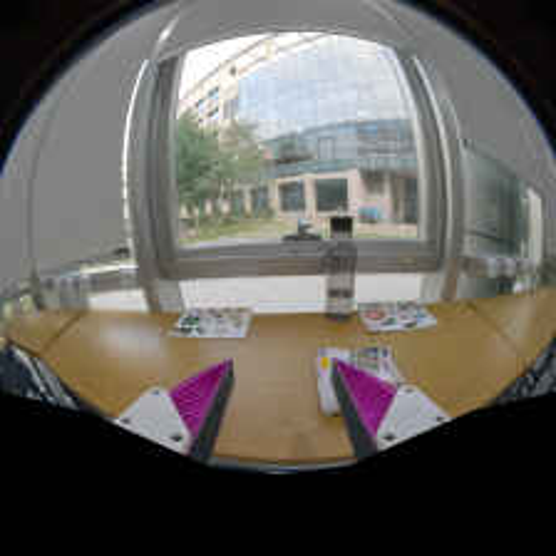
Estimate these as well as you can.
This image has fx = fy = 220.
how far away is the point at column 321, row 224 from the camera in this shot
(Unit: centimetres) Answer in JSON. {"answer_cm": 61.1}
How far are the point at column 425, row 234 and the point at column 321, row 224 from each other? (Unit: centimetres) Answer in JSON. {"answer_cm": 34.9}
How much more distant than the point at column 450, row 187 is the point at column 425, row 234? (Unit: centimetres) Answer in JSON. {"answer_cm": 13.1}
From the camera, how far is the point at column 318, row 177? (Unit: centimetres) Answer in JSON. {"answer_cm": 57.1}
